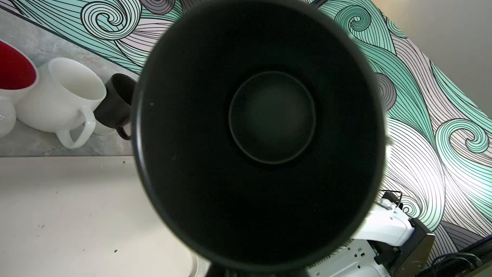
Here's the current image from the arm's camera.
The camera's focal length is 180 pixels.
[request] Sorting the image centre and the white mug at (60, 104) by x descending, which comes first, the centre or the object?
[reply] the centre
[request] Is the white mug at (60, 104) neither right of the centre nor in the exact middle of the photo?
[reply] yes
[request] If someone slid the dark mug at (112, 112) farther out on the gripper's same side, would it move right or left as seen by the camera?
[reply] left
[request] From the camera's view, which way, right or left, would the gripper need to slide to meet the dark mug at (112, 112)?
[reply] left
